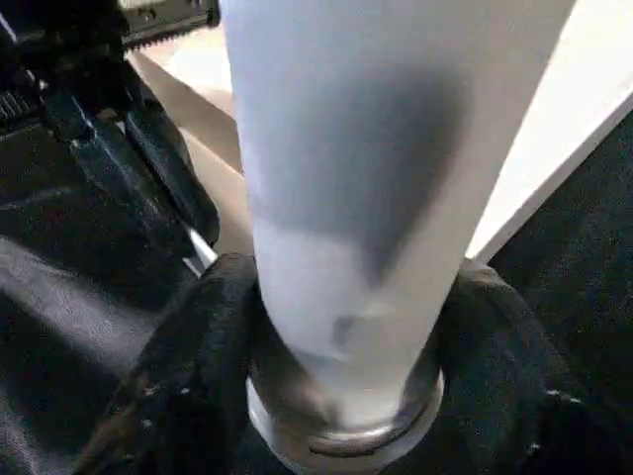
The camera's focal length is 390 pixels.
Q1. Estimate depth: pixel [318, 438].
A1. 3.4 inches.

